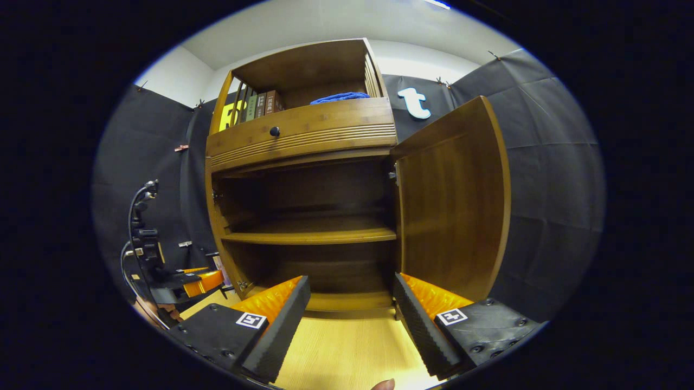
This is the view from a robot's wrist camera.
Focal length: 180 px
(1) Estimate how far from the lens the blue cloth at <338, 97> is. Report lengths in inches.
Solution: The camera is 18.0 inches from the blue cloth at <338, 97>.
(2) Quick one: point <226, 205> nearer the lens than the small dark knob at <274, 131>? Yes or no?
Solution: No.
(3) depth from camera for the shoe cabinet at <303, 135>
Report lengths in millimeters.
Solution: I'd estimate 378 millimeters.
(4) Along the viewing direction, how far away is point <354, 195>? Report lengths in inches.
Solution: Around 29.3 inches.
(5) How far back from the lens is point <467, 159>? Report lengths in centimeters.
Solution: 13.9 centimeters from the camera.
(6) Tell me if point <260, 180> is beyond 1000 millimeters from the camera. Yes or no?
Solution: No.
